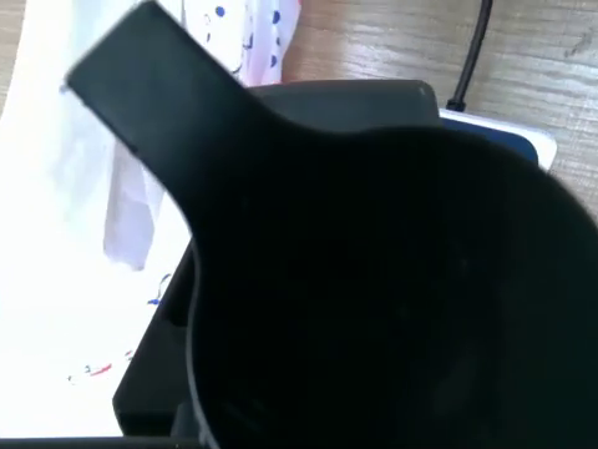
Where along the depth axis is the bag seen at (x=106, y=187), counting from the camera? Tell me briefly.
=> The bag seen at (x=106, y=187) is at a depth of 32.5 cm.
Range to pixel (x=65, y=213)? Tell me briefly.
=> The z-distance from the camera to pixel (x=65, y=213) is 31.1 cm.
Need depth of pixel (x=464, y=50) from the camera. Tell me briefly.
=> Pixel (x=464, y=50) appears at a camera distance of 22.1 cm.
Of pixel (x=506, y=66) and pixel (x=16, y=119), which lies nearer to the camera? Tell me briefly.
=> Weighing pixel (x=506, y=66) against pixel (x=16, y=119) for camera distance, the nearer is pixel (x=506, y=66).
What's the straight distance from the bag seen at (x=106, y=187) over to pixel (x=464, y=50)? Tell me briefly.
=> Pixel (x=464, y=50) lies at a distance from the bag seen at (x=106, y=187) of about 27.5 cm.
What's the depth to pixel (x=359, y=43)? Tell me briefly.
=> The distance between the lens and pixel (x=359, y=43) is 24.5 cm.
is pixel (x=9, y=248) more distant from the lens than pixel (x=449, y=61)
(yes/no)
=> Yes.
